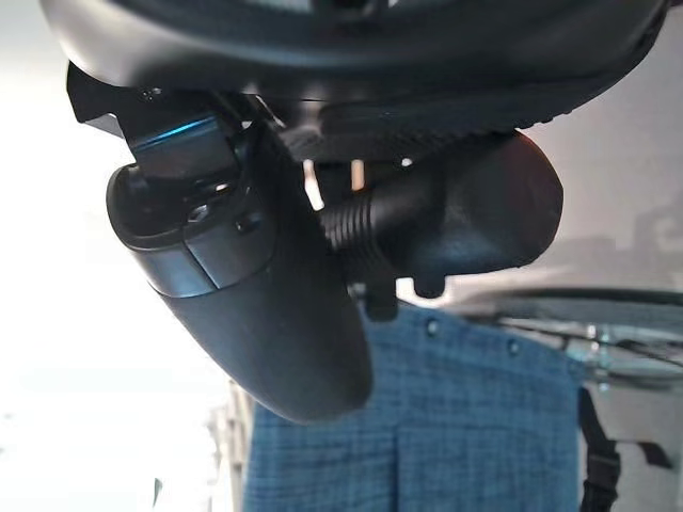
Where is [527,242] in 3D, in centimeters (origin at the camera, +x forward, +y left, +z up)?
(7.2, -4.2, 0.5)

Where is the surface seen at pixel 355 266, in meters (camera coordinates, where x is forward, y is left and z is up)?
(0.088, -0.004, 0.000)

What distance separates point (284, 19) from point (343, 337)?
0.220 feet

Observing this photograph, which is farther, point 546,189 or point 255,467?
point 255,467

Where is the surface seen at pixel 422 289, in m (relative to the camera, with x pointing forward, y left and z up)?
(0.100, -0.025, -0.007)

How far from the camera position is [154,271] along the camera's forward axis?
6.0 centimetres

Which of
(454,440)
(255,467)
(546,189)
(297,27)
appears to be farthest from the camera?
(454,440)

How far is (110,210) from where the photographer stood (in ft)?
0.198

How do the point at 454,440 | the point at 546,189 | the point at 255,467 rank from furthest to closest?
the point at 454,440 → the point at 255,467 → the point at 546,189

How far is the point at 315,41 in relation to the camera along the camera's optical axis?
4.1cm

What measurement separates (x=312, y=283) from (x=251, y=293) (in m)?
0.014

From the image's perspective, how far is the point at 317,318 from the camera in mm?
76

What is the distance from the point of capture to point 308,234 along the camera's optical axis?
0.237ft

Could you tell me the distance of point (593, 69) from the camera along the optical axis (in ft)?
0.168

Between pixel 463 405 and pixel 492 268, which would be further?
pixel 463 405

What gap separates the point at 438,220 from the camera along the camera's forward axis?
74 millimetres

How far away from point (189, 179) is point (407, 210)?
0.048 meters

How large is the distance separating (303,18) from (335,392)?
83 millimetres

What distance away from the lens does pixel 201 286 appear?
0.205ft

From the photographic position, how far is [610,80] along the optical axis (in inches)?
2.14

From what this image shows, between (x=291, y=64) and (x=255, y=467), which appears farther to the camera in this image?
(x=255, y=467)

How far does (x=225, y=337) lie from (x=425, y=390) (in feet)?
0.653

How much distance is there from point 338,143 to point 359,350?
5.6cm
